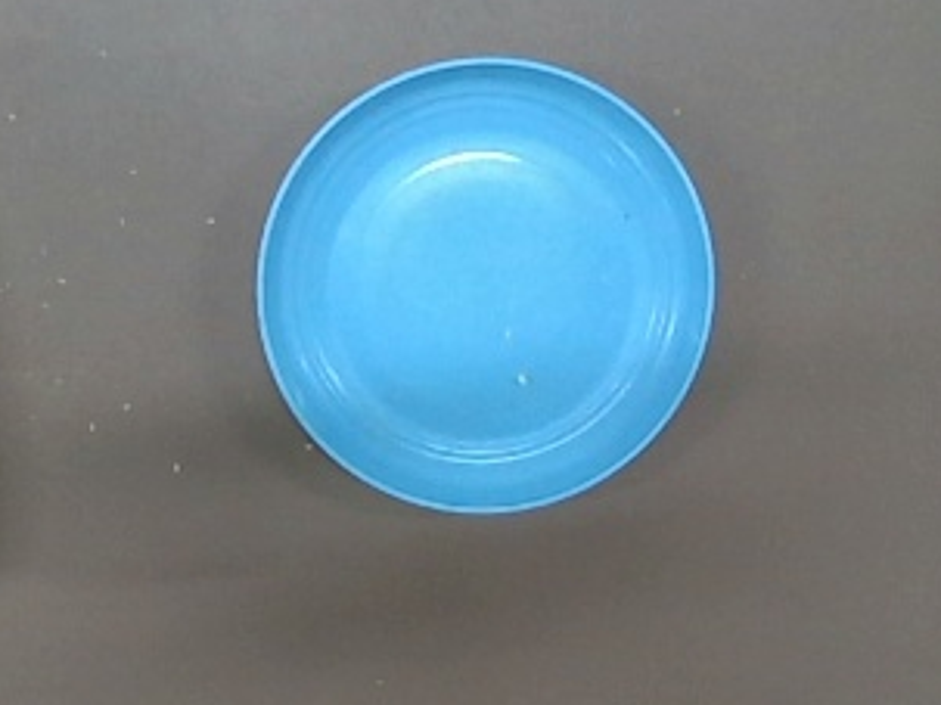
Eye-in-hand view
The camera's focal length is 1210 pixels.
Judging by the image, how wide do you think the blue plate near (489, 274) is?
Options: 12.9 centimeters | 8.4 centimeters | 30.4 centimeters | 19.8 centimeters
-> 19.8 centimeters
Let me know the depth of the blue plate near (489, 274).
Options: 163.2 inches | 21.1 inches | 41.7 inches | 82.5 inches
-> 21.1 inches
